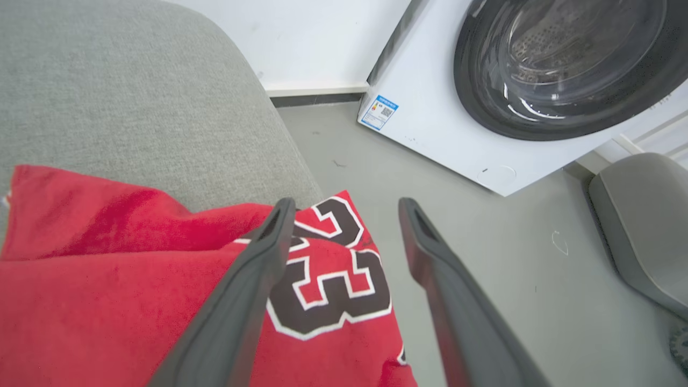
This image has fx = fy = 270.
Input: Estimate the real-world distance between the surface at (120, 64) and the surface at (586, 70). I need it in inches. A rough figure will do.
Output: about 32in
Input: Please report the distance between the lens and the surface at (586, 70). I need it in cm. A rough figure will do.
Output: about 56cm
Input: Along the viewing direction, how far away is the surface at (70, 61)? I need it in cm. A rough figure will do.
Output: about 18cm
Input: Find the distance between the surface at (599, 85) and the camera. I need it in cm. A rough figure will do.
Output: about 56cm
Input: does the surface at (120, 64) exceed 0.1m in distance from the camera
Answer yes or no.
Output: yes
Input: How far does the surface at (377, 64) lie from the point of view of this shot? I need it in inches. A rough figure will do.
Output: about 29in
